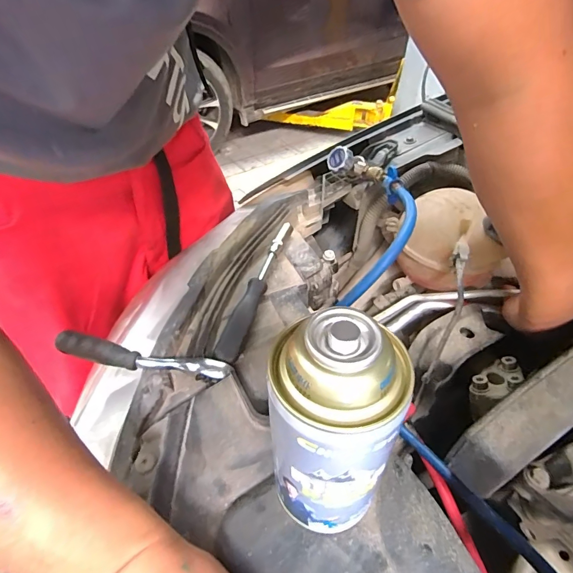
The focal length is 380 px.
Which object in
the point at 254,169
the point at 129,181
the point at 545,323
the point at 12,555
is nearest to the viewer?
the point at 12,555

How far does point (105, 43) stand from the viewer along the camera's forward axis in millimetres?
201

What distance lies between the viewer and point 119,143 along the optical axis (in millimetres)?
334

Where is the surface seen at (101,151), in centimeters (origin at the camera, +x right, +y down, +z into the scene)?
(-15.7, -11.4, 32.5)

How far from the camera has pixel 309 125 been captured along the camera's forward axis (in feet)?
8.930

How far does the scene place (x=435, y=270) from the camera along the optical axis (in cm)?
45.8

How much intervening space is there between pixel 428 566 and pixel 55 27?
0.340 metres

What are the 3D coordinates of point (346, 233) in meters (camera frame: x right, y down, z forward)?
(0.105, -0.093, 0.675)

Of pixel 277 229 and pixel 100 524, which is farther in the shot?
pixel 277 229

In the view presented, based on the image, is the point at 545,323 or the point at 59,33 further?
the point at 545,323

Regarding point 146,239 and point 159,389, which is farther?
point 146,239

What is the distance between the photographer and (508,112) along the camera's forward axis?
0.804 feet

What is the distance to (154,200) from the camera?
0.485m

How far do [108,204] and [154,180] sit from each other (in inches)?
2.40

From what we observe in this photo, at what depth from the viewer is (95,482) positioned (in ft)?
0.647

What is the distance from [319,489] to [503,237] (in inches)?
10.81

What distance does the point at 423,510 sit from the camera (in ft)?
0.758

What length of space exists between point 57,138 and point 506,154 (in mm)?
321

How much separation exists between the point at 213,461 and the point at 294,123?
275.5 centimetres

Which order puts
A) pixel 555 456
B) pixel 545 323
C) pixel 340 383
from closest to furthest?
pixel 340 383 < pixel 555 456 < pixel 545 323

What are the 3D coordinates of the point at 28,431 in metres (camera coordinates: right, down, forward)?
(-0.126, 0.071, 0.188)

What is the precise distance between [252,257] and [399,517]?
0.285 m

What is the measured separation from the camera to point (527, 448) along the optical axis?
10.88 inches
